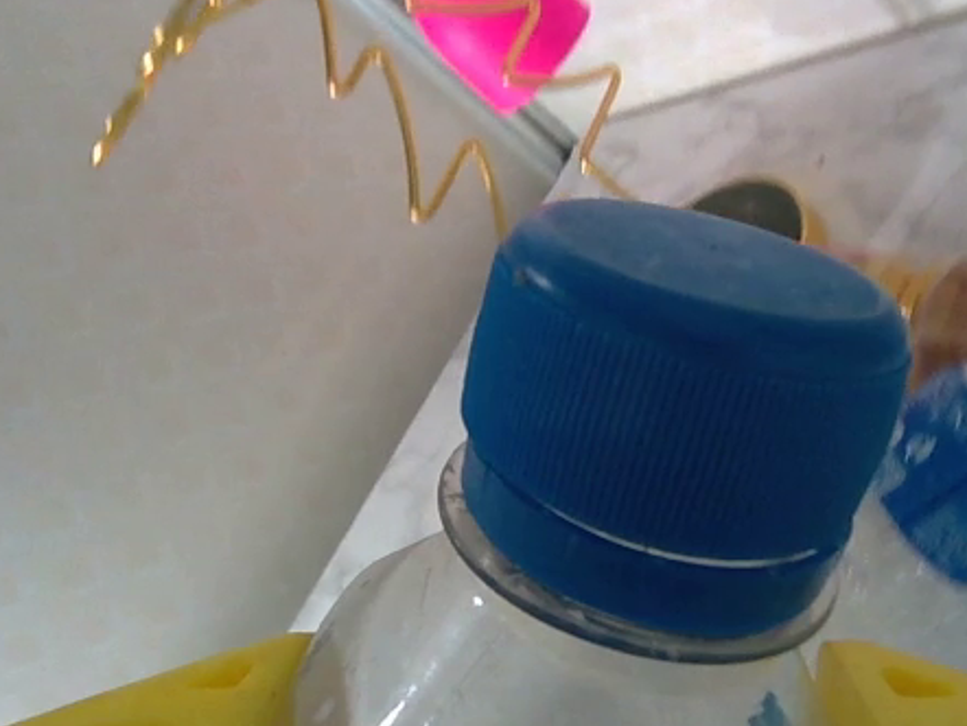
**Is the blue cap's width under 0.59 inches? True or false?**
False.

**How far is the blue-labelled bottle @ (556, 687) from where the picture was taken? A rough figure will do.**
3 inches.

